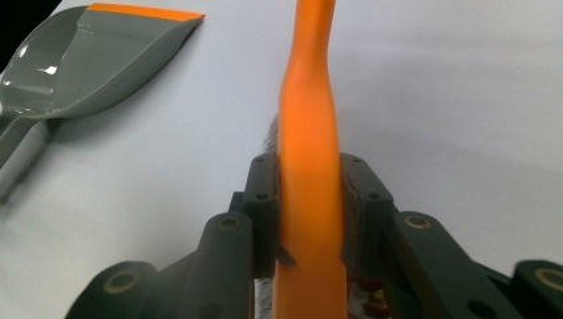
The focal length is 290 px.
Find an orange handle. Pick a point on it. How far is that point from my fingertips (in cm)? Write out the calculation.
Where the fingertips would meet: pixel (303, 175), depth ~ 11.2 cm
Orange handle: pixel (310, 165), depth ~ 8.7 cm
Forward = object depth - fingertip depth = 8.7 - 11.2 = -2.5 cm
Right of the fingertips ~ 0.0 cm
Down from the fingertips ~ -0.5 cm
Straight-line distance = sqrt(forward**2 + right**2 + down**2) = sqrt((-2.5)**2 + 0.0**2 + (-0.5)**2) = 2.5 cm
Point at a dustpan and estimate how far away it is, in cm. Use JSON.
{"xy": [85, 56], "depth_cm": 29.1}
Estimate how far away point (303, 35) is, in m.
0.086
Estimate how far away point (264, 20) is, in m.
0.225
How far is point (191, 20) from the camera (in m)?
0.243
